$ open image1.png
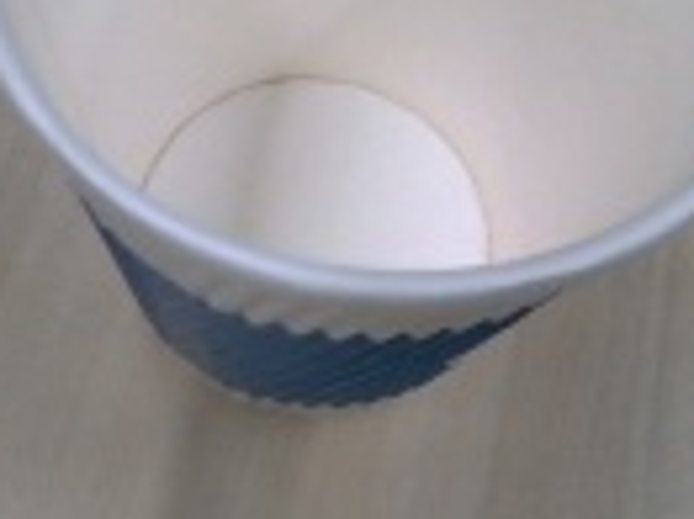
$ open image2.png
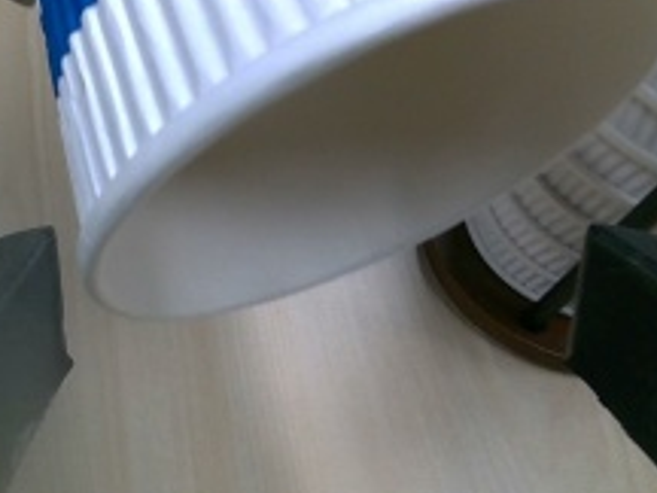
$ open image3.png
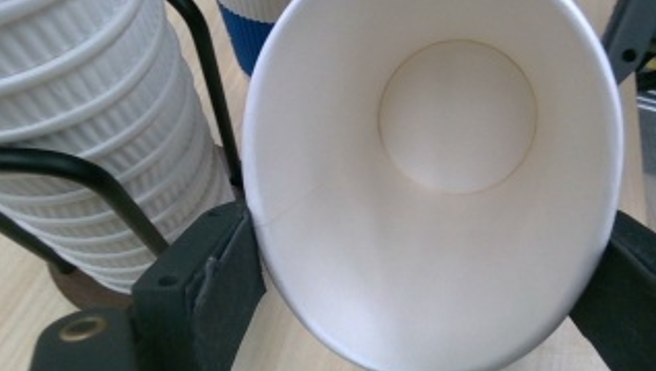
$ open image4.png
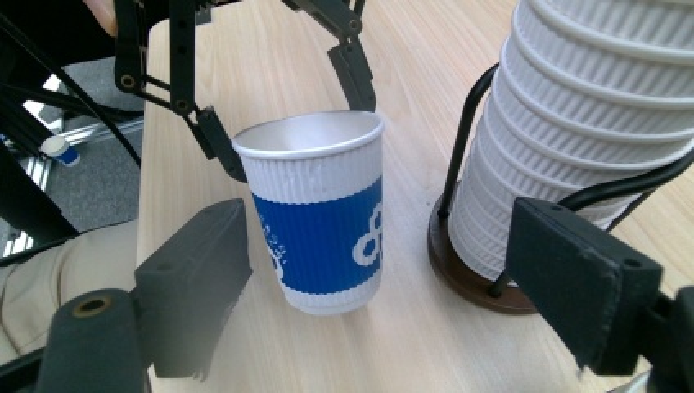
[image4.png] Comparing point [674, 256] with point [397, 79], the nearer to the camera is point [674, 256].
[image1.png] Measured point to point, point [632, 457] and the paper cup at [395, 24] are 76mm apart.
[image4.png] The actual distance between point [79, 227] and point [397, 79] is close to 1146mm.
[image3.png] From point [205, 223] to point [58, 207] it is 86mm.
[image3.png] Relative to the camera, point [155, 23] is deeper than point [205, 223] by 49mm.
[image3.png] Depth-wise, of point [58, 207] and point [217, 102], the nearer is point [58, 207].
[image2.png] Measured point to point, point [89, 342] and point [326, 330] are 79mm apart.
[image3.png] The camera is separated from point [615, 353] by 72mm.
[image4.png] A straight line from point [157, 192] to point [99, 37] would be 1284mm long.
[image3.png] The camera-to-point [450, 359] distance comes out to 80mm.
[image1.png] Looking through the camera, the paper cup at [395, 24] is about 177mm away.
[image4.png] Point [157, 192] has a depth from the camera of 312mm.
